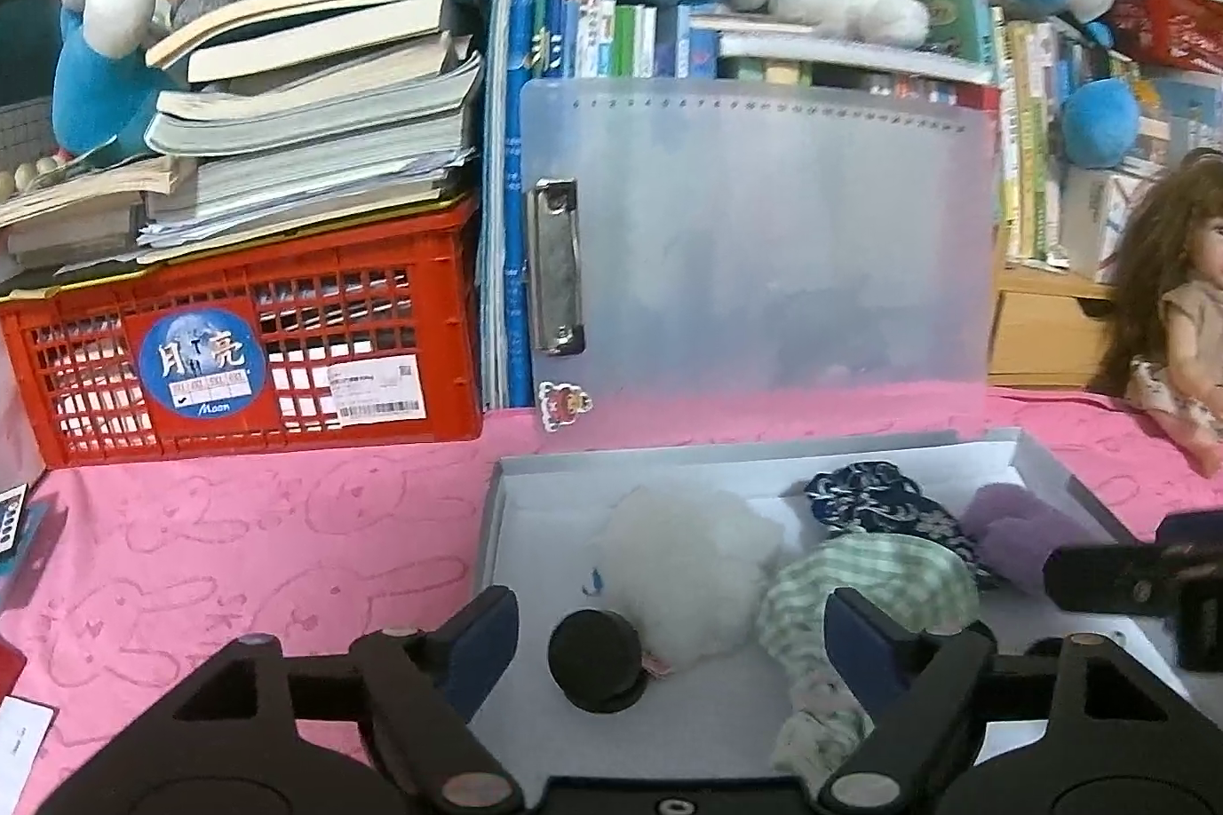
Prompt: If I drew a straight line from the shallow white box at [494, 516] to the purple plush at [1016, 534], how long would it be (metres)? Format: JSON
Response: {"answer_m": 0.234}

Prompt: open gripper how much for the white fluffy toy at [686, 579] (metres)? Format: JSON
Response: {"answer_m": 0.071}

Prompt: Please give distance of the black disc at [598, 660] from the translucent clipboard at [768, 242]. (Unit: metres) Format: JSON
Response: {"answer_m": 0.278}

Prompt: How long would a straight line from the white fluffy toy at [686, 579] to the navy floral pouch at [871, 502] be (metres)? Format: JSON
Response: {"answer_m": 0.105}

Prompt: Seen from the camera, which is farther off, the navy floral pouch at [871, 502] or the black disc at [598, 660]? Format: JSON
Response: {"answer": "navy floral pouch"}

